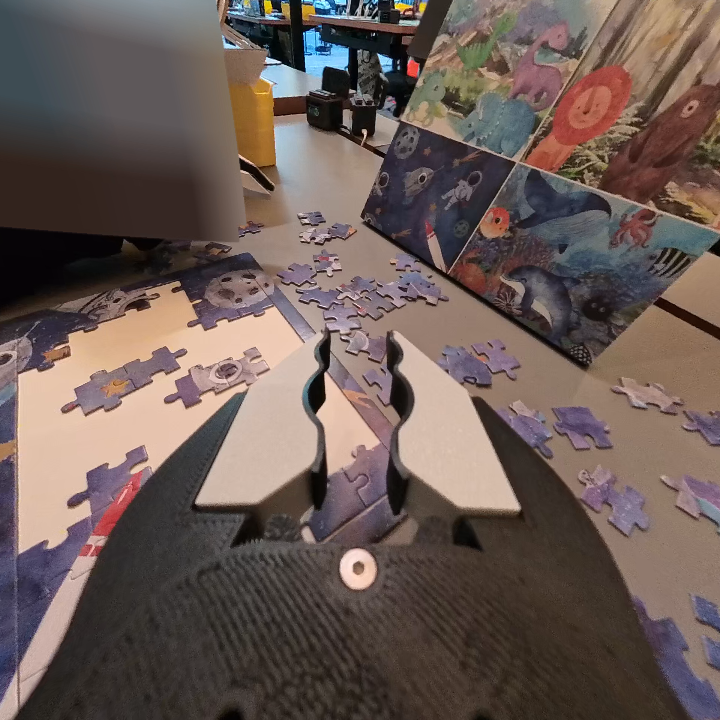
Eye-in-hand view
**What's the range from the camera to the white crescent at column 364, row 345?**
approx. 25.3 cm

**Let me know the depth of the yellow box at column 253, row 120.**
approx. 44.1 cm

**Tell me how far into the scene the surface at column 324, row 272 sits, measured from the camera.**
approx. 31.9 cm

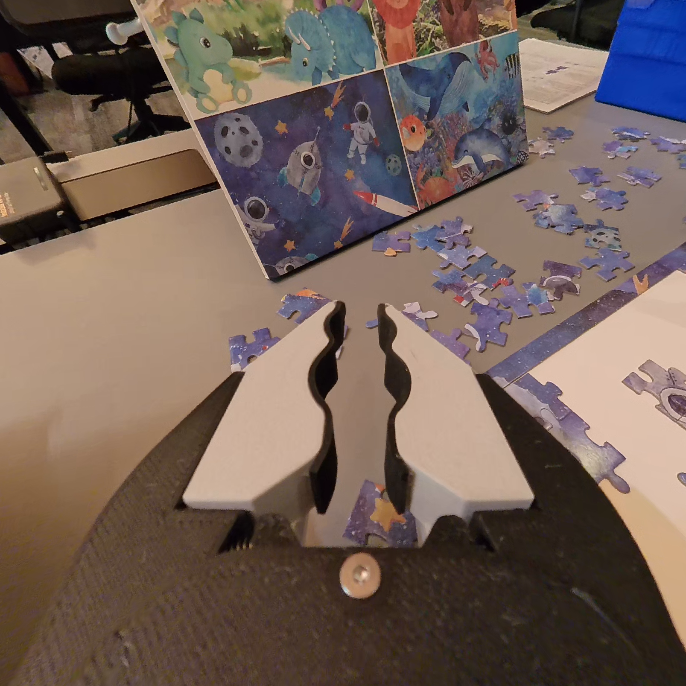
**What's the range from the camera to the surface at column 28, row 135?**
approx. 142.4 cm

**Let me know the depth of the grey table at column 90, row 352.**
approx. 24.5 cm

**Tell me how far into the scene the surface at column 360, row 279 sits, measured from the camera.**
approx. 26.7 cm

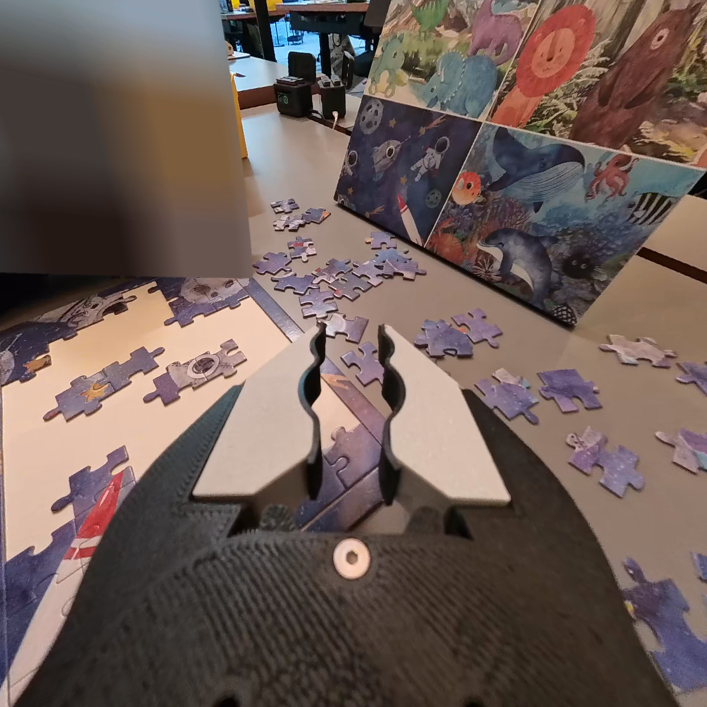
**What's the range from the camera to the puzzle tray at column 229, row 333?**
approx. 24.6 cm

**Let me know the depth of the surface at column 200, row 326.**
approx. 25.2 cm

**Tell me how far into the scene the surface at column 528, row 148 sits, measured from the camera.**
approx. 23.3 cm

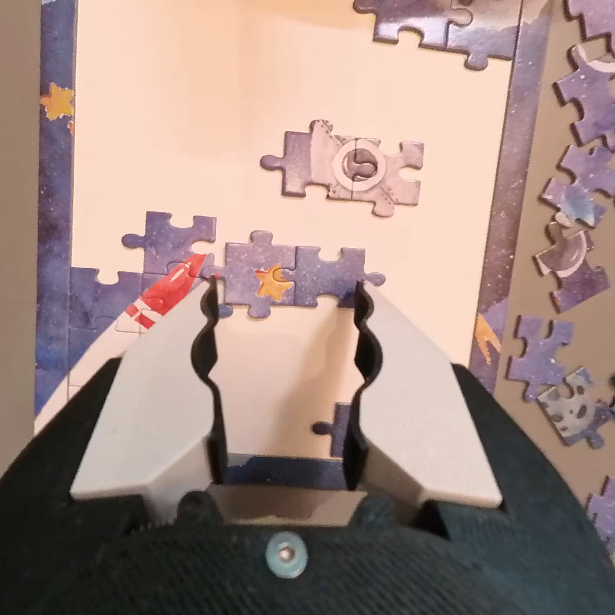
**What's the range from the camera to the cream puzzle tray at column 511, row 149?**
approx. 16.7 cm

**Let me know the depth of the surface at column 112, row 395.**
approx. 7.7 cm

**Tell me how far into the scene the surface at column 210, row 568 sits, measured from the camera.**
approx. 4.7 cm

